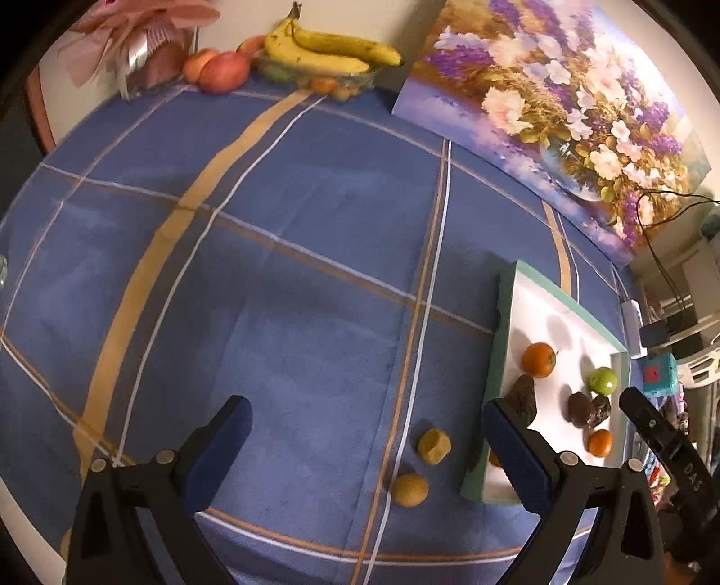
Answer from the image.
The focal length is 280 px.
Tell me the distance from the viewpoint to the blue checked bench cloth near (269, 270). Approx. 19.7 centimetres.
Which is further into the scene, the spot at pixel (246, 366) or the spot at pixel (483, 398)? The spot at pixel (483, 398).
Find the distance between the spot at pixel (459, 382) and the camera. Approx. 21.2 centimetres.
